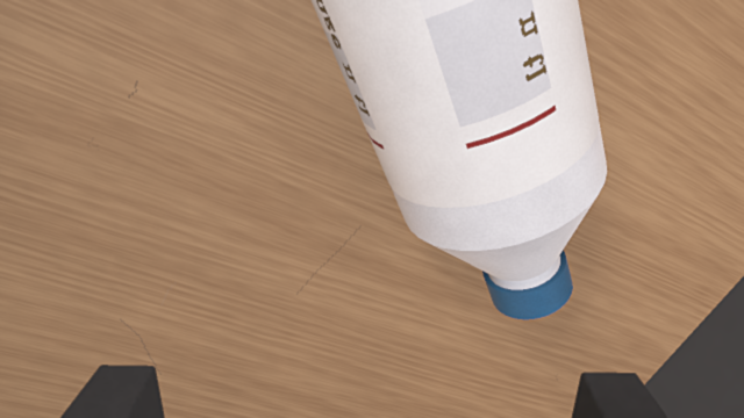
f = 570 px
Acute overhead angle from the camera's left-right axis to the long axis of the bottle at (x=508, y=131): 69 deg
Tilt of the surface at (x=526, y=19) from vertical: 75 deg
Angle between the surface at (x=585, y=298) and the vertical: 90 deg
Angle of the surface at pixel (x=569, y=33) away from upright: 49 deg
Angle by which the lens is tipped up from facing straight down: 31 deg
